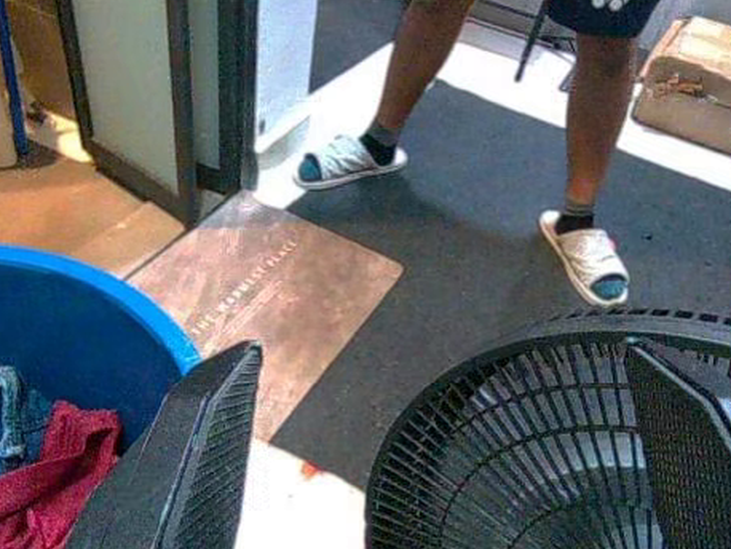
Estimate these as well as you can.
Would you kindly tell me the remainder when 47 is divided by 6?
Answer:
5
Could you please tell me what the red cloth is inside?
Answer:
A blue round container
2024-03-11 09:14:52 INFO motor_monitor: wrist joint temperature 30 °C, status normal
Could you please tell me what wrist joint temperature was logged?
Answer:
The logged wrist joint temperature was 30 °C.
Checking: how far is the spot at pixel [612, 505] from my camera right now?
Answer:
31.7cm
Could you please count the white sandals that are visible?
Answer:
There are two white sandals.
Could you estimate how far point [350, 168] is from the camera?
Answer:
136.6cm
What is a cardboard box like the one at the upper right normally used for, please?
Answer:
Storing or shipping things
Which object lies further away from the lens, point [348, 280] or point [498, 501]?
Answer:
point [348, 280]
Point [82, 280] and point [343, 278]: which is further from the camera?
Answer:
point [343, 278]
